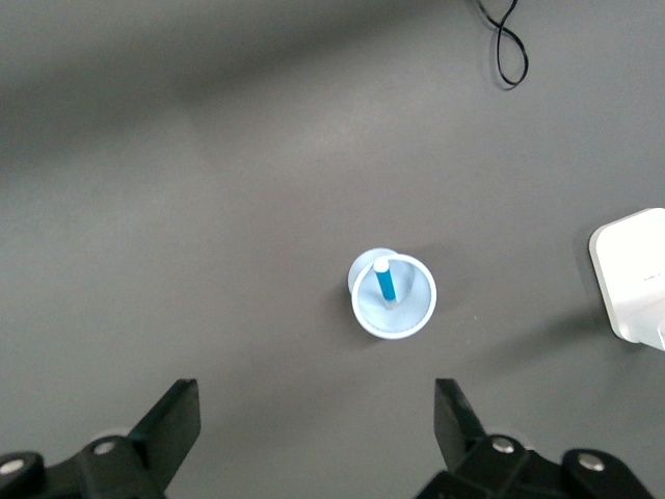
Q1. Let me know the depth of pixel (165, 222). I need it in cm.
A1. 49.1 cm

Q2. Does this frame include the marker? (yes/no)
A2. yes

Q3. What is the distance between the camera and pixel (154, 64), in cm?
A3. 47.2 cm

Q4. Where in the image can you see the white box?
A4. (634, 274)

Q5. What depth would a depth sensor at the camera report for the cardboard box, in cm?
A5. not in view

